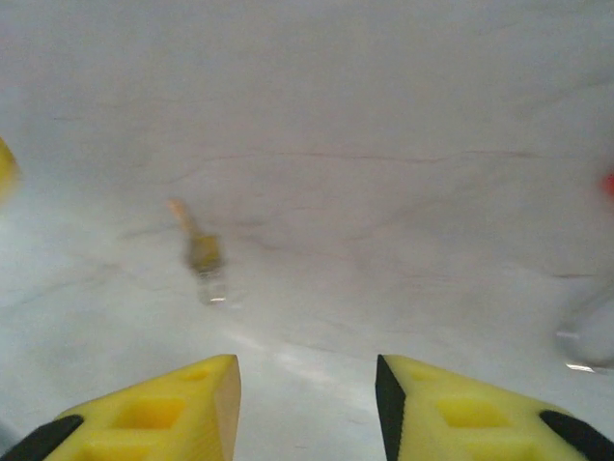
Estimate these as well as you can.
For this image, determine the depth of pixel <323, 159>.
Answer: Close to 19.4 cm.
Need depth of pixel <64, 310> from the camera.
Answer: 25.7 cm or so.
Straight-line distance, pixel <565, 352> to pixel <64, 310>?
Answer: roughly 29.3 cm
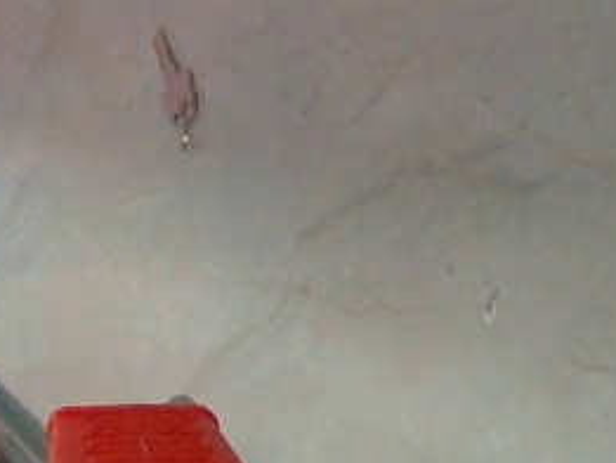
For this image, determine the depth of pixel <142, 102>.
Answer: Close to 45.0 cm.
Need depth of pixel <206, 232> from the camera.
Answer: 40.7 cm or so.
Straight-line distance, pixel <142, 102> to pixel <206, 232>?
Answer: roughly 8.5 cm
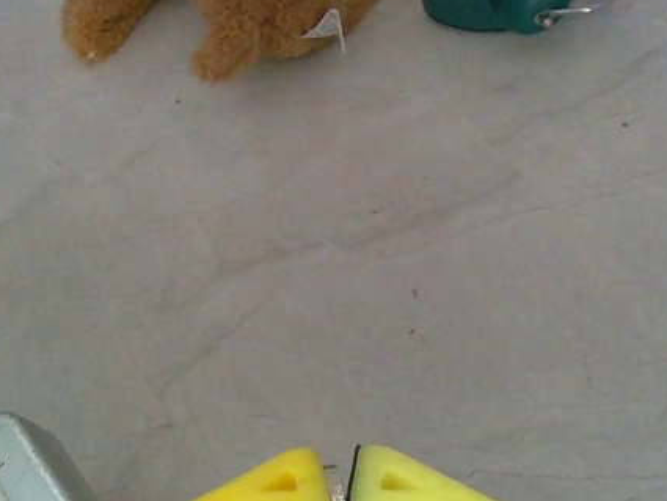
For this image, determine the depth of pixel <594, 281>.
Answer: Close to 25.9 cm.
Need depth of pixel <18, 223> from the camera.
Answer: 37.8 cm or so.
Straight-line distance, pixel <408, 120> to pixel <33, 153>?
Answer: roughly 25.0 cm
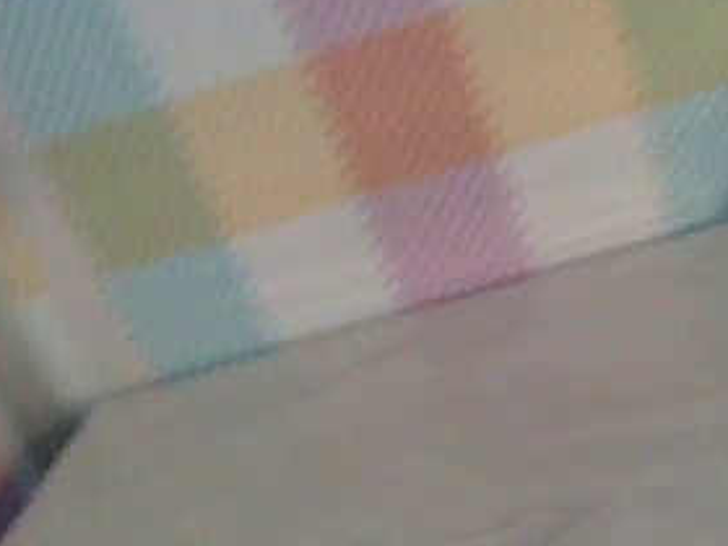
For this image, determine the depth of pixel <1, 289>.
Answer: Close to 68.2 cm.
Need depth of pixel <552, 35> from the camera.
Answer: 57.4 cm or so.
Straight-line distance, pixel <552, 35> to pixel <271, 388>?
Answer: roughly 26.1 cm
